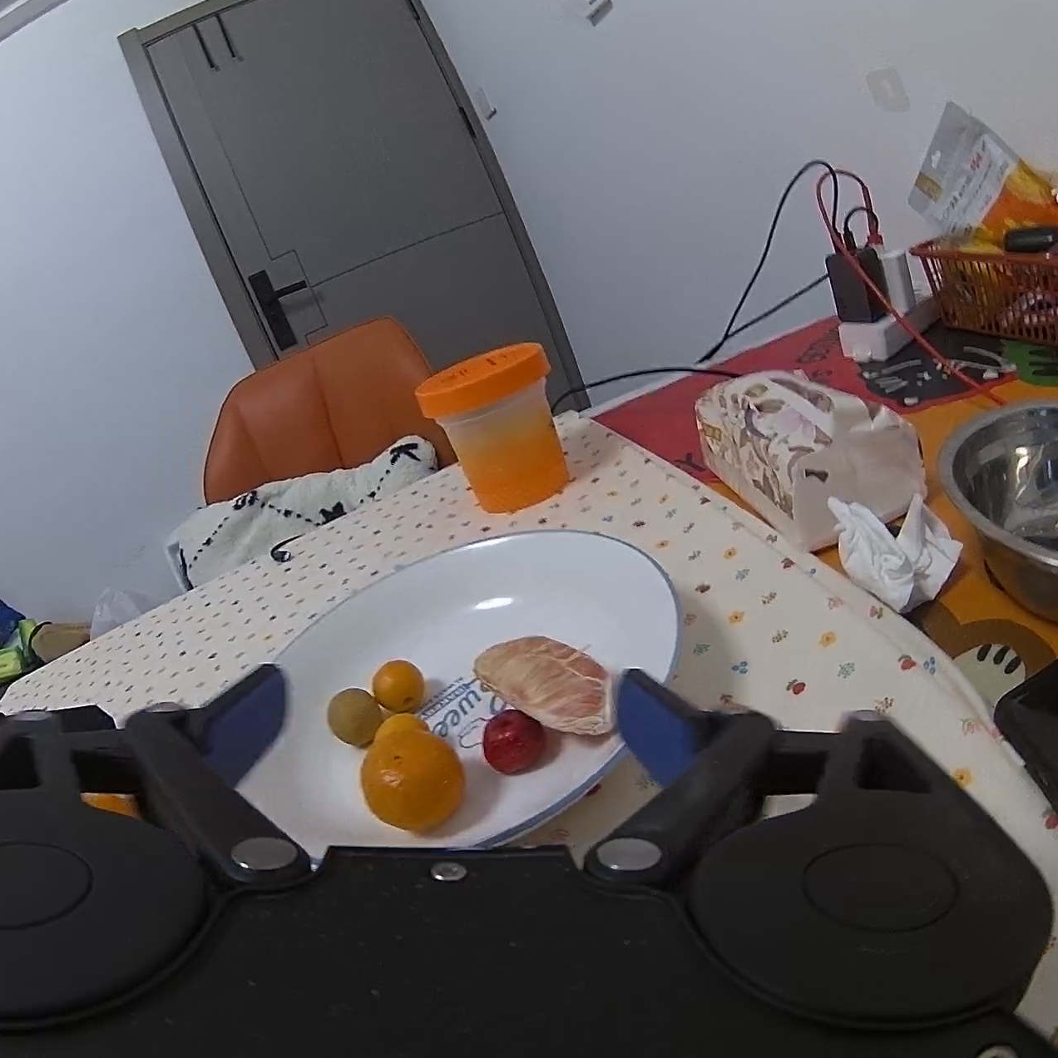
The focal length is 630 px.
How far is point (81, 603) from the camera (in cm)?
173.6
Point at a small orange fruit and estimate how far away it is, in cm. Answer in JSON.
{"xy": [410, 770], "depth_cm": 20.7}
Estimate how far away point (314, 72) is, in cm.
141.2
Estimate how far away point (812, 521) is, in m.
0.260
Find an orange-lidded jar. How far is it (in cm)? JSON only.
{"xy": [488, 402], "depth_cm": 41.9}
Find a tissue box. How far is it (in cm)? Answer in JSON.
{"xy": [793, 443], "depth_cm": 26.4}
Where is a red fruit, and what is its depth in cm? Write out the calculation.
Pixel: (511, 740)
Edge pixels: (482, 741), (545, 741)
Size in pixels = 545 - 482 = 63 px
Physical size: about 2.3 cm
Distance from the camera = focal length * physical size / size in pixels = 630 * 2.3 / 63 = 23.0 cm
